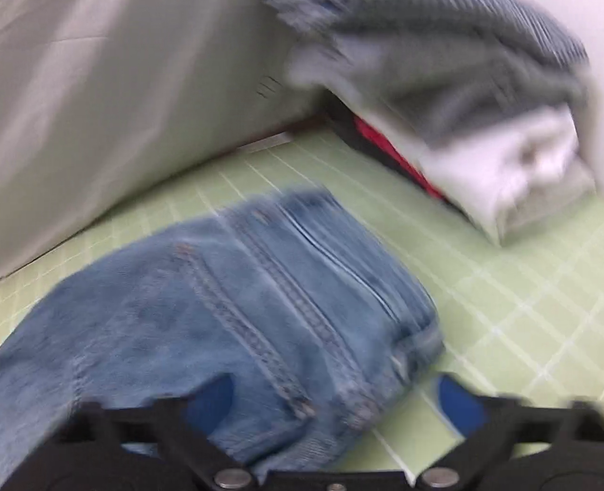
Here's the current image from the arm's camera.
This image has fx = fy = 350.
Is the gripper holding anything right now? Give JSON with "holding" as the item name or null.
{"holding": null}
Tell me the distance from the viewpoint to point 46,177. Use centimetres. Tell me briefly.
Its depth is about 32.1 cm.
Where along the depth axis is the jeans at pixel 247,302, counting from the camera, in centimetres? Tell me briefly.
Estimated at 20.2 cm.
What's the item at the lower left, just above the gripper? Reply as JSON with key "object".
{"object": "folded blue jeans"}
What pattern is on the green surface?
crisscrossing pale lines, like a plaid or grid
